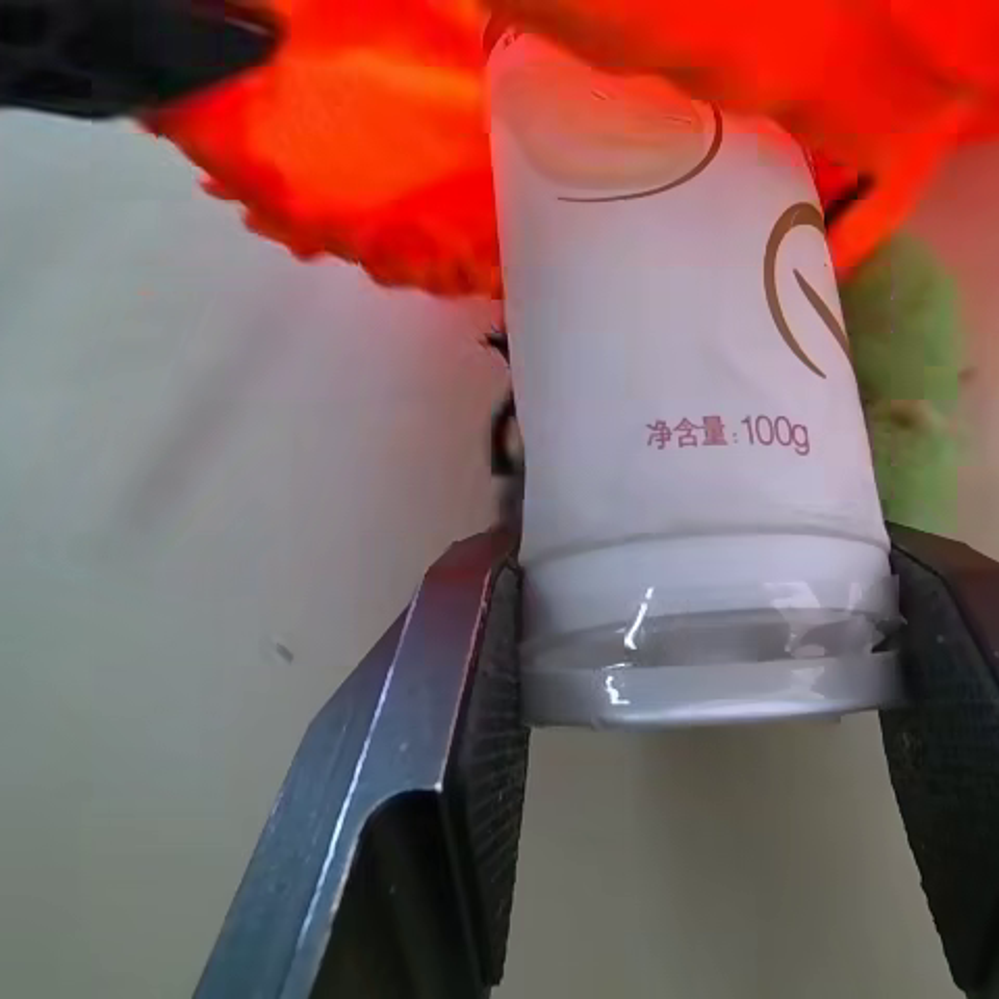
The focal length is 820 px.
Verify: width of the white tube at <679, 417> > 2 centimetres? Yes
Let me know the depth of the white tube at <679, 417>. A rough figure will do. It's 0.08 metres away.
